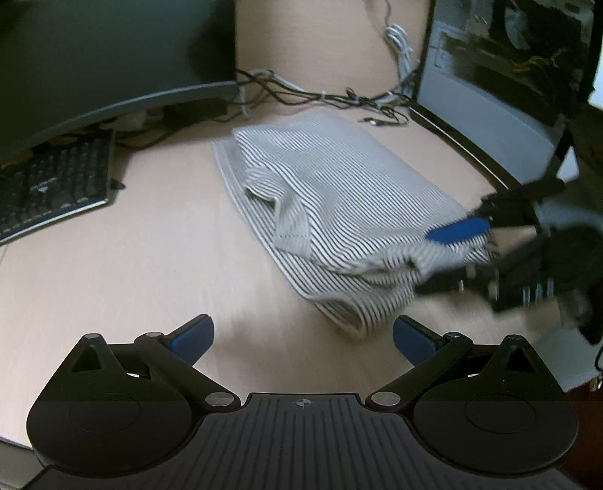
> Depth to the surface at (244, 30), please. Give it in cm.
38.7 cm
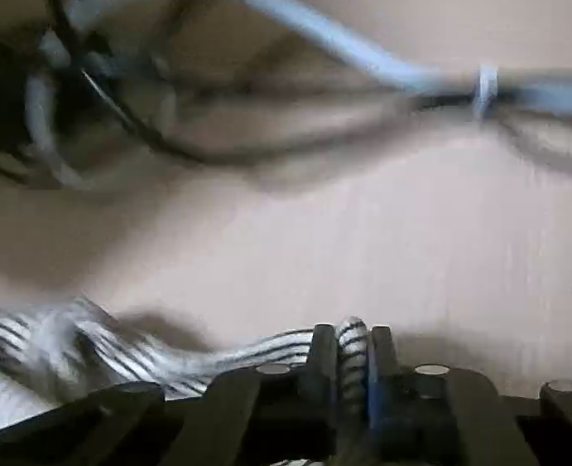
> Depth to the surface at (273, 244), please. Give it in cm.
22.5 cm
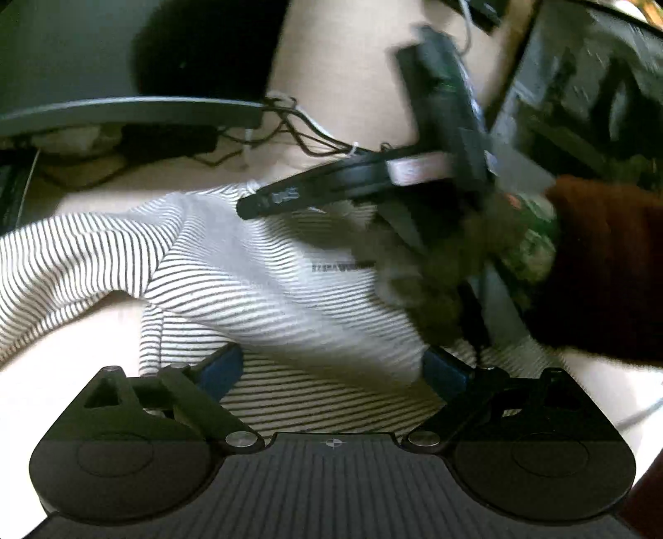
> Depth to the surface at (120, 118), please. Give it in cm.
13.8 cm
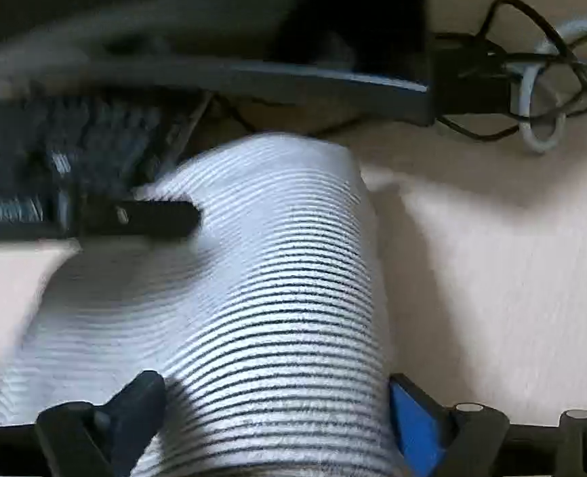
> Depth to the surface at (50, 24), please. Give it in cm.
31.5 cm
